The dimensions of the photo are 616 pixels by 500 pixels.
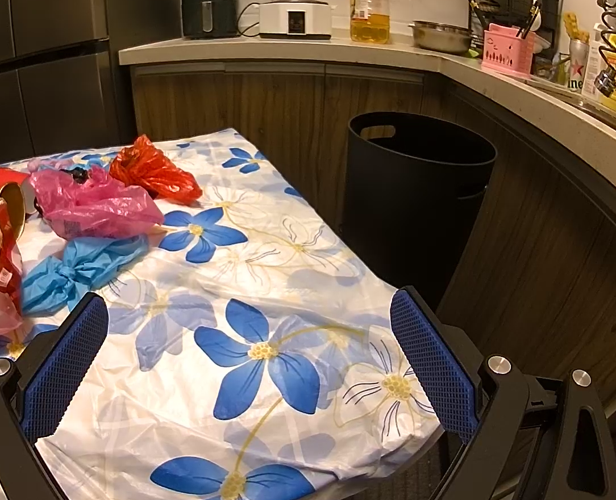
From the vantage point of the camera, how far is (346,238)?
1.756 ft

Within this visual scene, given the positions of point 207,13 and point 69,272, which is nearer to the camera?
point 69,272

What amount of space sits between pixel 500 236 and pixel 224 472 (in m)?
0.63

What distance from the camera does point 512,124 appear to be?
21.68 inches

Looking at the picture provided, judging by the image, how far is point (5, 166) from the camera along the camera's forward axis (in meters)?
0.48

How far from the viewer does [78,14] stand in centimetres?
63.9

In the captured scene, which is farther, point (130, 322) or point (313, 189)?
point (313, 189)

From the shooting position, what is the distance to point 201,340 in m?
0.26

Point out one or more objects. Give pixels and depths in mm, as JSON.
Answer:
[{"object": "blue bag", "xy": [84, 269], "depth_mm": 265}, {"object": "kitchen counter", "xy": [312, 50], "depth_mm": 842}, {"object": "black trash bin", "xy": [420, 189], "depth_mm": 397}]

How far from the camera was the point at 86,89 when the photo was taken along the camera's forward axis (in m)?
0.79

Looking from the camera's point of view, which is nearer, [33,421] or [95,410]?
[33,421]

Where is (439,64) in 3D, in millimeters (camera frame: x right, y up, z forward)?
(398, 502, 835)

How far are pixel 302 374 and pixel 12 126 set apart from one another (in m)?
1.31

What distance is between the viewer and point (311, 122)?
0.98m

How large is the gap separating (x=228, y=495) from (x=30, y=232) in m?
0.35

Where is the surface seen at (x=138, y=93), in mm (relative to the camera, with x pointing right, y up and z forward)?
(-532, 495, 926)

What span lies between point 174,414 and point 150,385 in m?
0.03

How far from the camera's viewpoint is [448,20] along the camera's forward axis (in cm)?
120.5
